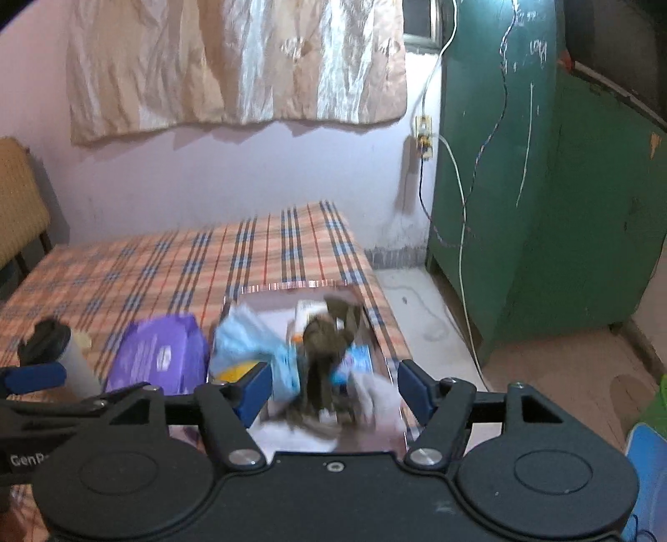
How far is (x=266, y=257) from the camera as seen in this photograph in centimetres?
56.8

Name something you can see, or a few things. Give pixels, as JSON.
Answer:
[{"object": "brown rag", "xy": [323, 355]}]

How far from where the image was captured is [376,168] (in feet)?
3.580

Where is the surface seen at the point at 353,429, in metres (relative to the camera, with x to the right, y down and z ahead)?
(0.016, 0.123, 0.262)

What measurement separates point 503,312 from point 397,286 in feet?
1.738

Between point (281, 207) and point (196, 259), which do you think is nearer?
point (196, 259)

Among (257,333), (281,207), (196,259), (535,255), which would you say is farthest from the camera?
(281,207)

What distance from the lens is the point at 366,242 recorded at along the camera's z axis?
50.04 inches

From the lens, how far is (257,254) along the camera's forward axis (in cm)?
58.1

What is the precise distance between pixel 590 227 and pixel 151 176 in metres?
1.442

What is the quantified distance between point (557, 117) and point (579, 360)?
85.8 cm

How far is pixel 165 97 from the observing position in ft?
2.645

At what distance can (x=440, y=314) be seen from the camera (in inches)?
42.91

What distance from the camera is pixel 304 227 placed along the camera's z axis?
664 millimetres

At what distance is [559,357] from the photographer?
2.903 ft

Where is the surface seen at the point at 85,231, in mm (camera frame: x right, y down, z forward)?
(-1116, -272, 1032)

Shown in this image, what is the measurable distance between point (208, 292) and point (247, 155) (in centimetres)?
71.6
